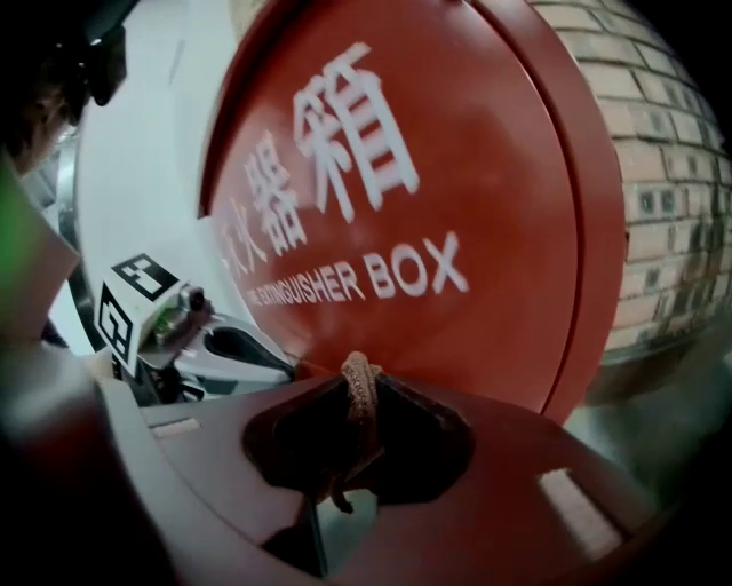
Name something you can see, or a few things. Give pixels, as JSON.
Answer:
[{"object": "cloth", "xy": [358, 401]}, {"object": "brick wall", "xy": [675, 193]}]

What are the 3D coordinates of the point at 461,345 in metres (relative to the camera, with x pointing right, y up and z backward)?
(0.041, -0.024, -0.067)

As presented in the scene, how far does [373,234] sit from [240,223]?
0.436ft

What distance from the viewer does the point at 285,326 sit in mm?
166

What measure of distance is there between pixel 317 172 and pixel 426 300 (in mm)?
72

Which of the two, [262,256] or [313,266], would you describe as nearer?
[313,266]

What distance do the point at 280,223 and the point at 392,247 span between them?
7.3 cm

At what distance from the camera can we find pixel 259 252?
128 mm

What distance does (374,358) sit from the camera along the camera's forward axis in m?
0.117

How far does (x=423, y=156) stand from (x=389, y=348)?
0.290 ft

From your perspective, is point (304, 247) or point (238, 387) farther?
point (238, 387)

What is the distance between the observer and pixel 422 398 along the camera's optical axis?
0.064 metres

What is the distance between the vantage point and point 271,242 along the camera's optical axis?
11.0 centimetres

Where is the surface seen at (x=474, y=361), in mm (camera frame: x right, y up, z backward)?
(48, -32, -66)

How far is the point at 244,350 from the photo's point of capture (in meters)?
0.160

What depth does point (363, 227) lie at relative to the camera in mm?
68

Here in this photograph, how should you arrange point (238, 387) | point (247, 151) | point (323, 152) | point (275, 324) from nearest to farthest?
1. point (323, 152)
2. point (247, 151)
3. point (238, 387)
4. point (275, 324)

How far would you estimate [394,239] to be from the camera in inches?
2.49
